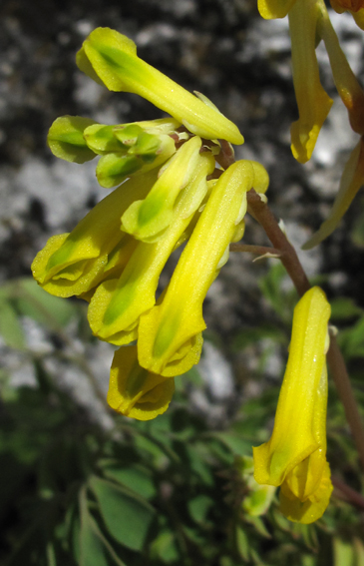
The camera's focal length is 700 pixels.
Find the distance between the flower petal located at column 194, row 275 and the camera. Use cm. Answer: Approximately 4.5 cm.
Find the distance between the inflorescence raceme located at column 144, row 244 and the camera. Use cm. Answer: Approximately 4.7 cm.
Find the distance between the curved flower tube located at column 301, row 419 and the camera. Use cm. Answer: Approximately 4.8 cm.
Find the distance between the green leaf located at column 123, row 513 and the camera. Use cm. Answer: Approximately 6.0 cm.
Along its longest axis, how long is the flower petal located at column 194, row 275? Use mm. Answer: 15 mm end to end.
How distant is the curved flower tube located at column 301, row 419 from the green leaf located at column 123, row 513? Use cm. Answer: Straight line: 2.1 cm.
